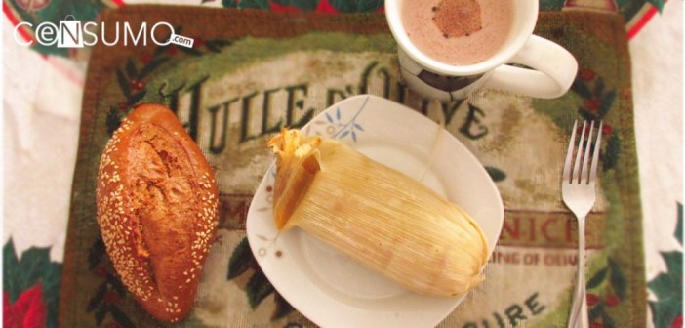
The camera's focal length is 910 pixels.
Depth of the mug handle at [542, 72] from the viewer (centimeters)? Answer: Close to 53.8 centimeters.
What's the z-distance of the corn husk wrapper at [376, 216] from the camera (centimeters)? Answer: Looks like 56.3 centimeters.
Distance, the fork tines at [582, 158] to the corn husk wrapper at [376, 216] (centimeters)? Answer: Around 15.0 centimeters.
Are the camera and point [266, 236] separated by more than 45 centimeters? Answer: yes
